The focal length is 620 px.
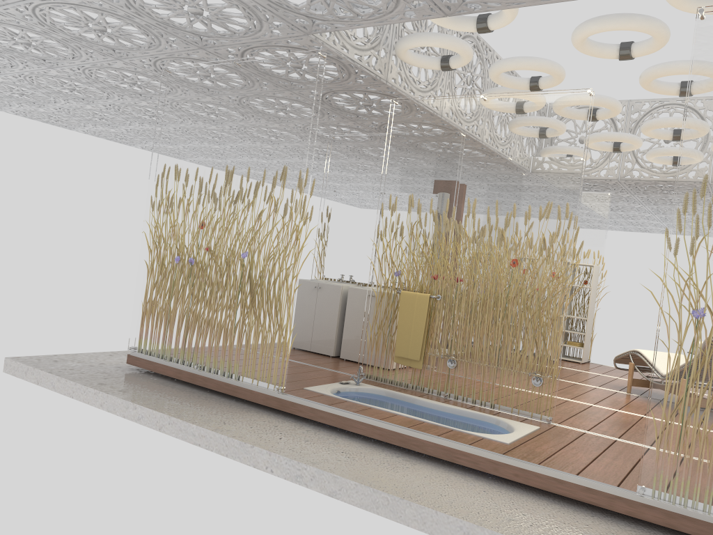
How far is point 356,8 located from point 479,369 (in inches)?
118

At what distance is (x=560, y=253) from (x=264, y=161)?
242cm

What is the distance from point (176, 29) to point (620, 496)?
4.70 meters

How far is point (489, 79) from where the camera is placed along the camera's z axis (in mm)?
7951

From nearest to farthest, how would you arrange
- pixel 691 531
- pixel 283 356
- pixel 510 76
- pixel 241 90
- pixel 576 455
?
pixel 691 531 < pixel 576 455 < pixel 283 356 < pixel 241 90 < pixel 510 76

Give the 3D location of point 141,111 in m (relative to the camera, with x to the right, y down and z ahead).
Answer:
(-2.98, -2.17, 8.57)

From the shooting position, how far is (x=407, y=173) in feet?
18.3

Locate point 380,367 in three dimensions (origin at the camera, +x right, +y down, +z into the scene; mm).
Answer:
(218, 908, 5614)

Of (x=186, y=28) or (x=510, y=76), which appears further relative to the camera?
(x=510, y=76)

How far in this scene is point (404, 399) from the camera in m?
5.17

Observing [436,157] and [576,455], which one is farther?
[436,157]

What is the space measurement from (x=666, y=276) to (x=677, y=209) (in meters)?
0.36

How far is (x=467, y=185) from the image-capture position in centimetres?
527

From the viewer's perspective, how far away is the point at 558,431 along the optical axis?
455cm

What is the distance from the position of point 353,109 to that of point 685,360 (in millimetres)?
4812

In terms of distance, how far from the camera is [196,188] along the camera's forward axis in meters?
5.28

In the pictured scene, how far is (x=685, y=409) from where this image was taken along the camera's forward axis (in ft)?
10.4

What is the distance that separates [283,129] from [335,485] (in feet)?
8.78

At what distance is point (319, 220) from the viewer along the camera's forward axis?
7667mm

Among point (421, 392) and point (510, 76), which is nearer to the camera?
point (421, 392)

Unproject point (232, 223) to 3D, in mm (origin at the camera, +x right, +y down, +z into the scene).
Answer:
(-1003, -359, 5013)

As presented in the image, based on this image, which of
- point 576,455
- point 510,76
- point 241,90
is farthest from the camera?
point 510,76

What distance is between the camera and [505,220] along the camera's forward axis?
199 inches
